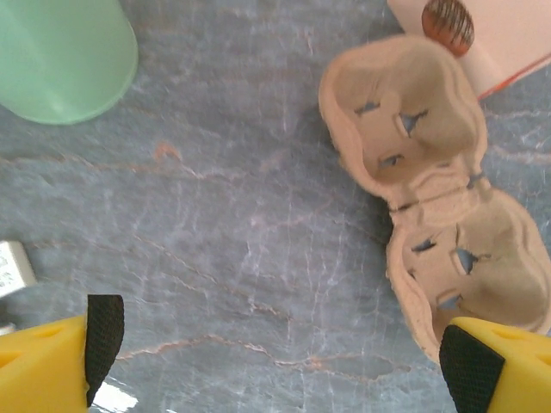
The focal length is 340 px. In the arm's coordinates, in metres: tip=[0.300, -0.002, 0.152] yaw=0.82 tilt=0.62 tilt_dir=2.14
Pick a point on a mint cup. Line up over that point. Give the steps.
Mint cup: at (70, 51)
Where the gripper would land: (242, 289)
Gap right in the image ≈ -0.096 m
Gap up in the image ≈ 0.131 m
Image right, in the arm's axes = (cos(yaw), sin(yaw)) = (cos(0.82), sin(0.82)) = (0.682, 0.731)
Image up, in the arm's axes = (-sin(yaw), cos(yaw)) = (-0.731, 0.682)
Move = gap right * image right + gap up * image up = -0.096 * (0.682, 0.731) + 0.131 * (-0.731, 0.682) = (-0.161, 0.019) m
Target = tip + move = (0.300, -0.002) + (-0.161, 0.019) = (0.139, 0.017) m
Distance to move = sqrt((-0.161)^2 + 0.019^2) = 0.162 m
Lined up already (within 0.02 m)? 0.162 >= 0.02, so no
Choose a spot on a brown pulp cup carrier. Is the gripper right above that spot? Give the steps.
Brown pulp cup carrier: at (402, 114)
Where the gripper would land: (242, 289)
Gap right in the image ≈ 0.124 m
Gap up in the image ≈ 0.131 m
Image right, in the arm's axes = (cos(yaw), sin(yaw)) = (cos(0.82), sin(0.82)) = (0.682, 0.731)
Image up, in the arm's axes = (-sin(yaw), cos(yaw)) = (-0.731, 0.682)
Move = gap right * image right + gap up * image up = 0.124 * (0.682, 0.731) + 0.131 * (-0.731, 0.682) = (-0.011, 0.180) m
Target = tip + move = (0.300, -0.002) + (-0.011, 0.180) = (0.289, 0.178) m
Distance to move = sqrt((-0.011)^2 + 0.180^2) = 0.180 m
Lined up (within 0.02 m)? 0.180 >= 0.02, so no
